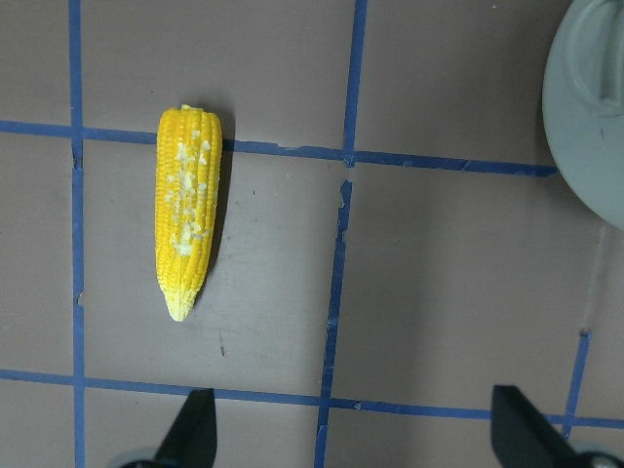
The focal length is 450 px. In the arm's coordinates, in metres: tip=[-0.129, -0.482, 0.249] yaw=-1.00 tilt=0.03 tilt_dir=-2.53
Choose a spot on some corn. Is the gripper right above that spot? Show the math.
Corn: at (191, 211)
Going straight down, the gripper lands at: (329, 259)
Error right in the picture ≈ -0.111 m
Error up in the picture ≈ 0.050 m
Picture right, in the arm's axes = (cos(yaw), sin(yaw)) = (cos(-1.00), sin(-1.00)) = (0.540, -0.841)
Picture up, in the arm's axes = (-sin(yaw), cos(yaw)) = (0.841, 0.540)
Move = error right × picture right + error up × picture up = -0.111 × (0.540, -0.841) + 0.050 × (0.841, 0.540) = (-0.018, 0.120) m
New position = tip + move = (-0.129, -0.482) + (-0.018, 0.120) = (-0.147, -0.362) m
Length of the move = √((-0.018)² + 0.120²) = 0.121 m
Lined up (within 0.02 m)? 0.121 ≥ 0.02, so no
